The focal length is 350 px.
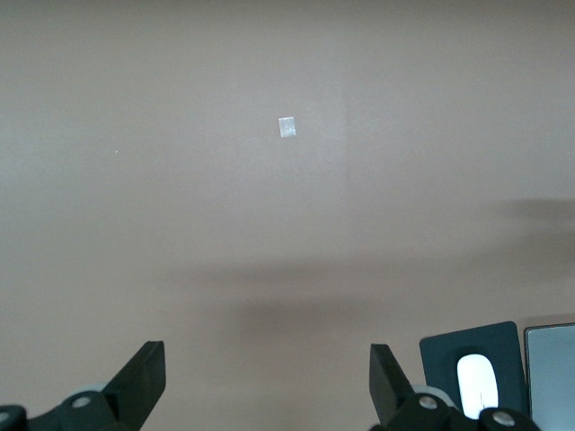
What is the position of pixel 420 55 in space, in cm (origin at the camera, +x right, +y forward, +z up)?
(20.1, 53.6, 25.5)

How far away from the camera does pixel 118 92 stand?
55.3 centimetres

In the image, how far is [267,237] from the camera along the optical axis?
0.569 m

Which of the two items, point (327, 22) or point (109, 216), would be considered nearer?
point (327, 22)

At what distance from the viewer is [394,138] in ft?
1.804

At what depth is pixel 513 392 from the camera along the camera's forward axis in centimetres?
57.9

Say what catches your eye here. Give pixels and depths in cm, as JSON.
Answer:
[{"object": "mouse", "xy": [475, 382], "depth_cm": 56.7}]

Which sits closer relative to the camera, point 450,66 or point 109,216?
point 450,66

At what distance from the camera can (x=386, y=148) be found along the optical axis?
552 millimetres

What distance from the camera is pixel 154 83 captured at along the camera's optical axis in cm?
55.1

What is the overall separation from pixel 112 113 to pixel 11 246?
0.935ft

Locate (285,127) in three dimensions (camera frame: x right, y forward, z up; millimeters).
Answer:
(-8, 552, 147)

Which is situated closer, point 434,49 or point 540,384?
point 434,49

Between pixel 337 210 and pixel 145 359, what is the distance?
17.94 inches

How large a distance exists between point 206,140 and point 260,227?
0.165 metres

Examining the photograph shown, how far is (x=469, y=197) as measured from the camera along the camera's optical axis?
555mm

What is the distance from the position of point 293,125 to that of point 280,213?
0.141 m

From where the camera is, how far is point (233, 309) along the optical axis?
58.2cm
